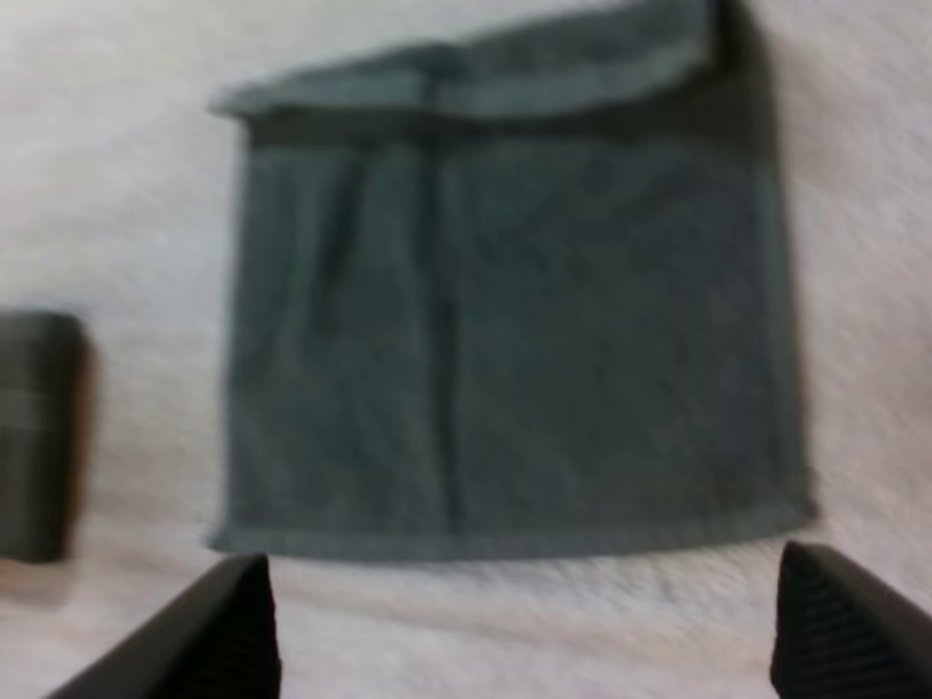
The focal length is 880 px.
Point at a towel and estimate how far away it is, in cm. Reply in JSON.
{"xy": [510, 322], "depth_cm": 36.5}
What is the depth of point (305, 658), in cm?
42.8
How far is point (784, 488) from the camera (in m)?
0.32
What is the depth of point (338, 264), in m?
0.41
